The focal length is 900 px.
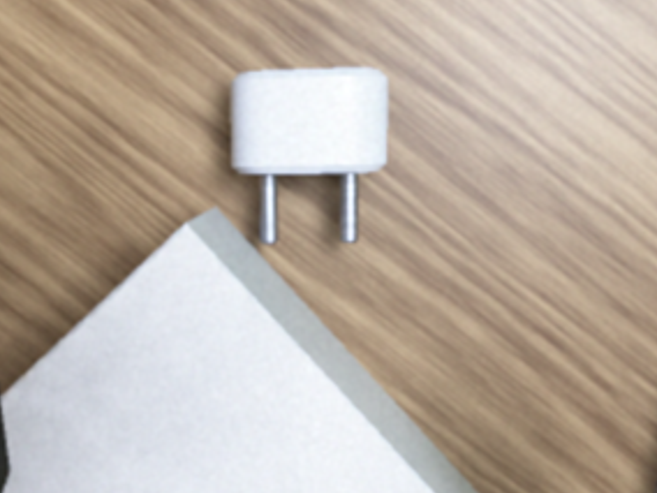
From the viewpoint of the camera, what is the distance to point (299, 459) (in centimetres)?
18.0

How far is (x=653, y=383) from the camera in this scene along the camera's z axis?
23.4cm

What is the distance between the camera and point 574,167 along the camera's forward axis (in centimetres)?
22.8

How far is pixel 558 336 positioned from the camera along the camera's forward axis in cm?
23.3

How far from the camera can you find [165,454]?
180 mm

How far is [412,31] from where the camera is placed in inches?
8.83

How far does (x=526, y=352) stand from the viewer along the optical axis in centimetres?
23.3

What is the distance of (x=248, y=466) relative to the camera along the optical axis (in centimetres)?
18.0
